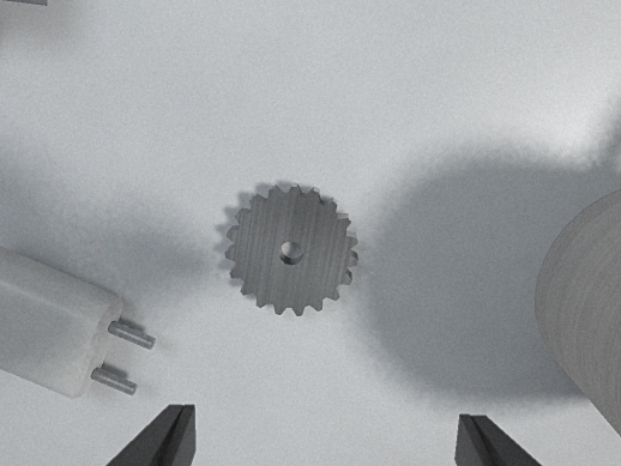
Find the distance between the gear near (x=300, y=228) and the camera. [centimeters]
18.6 cm

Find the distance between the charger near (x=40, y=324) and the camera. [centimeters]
18.3 cm

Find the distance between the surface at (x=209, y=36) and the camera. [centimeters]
18.3 cm

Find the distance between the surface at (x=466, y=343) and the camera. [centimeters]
20.1 cm

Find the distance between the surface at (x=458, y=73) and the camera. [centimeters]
18.3 cm

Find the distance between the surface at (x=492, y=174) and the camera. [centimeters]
18.9 cm

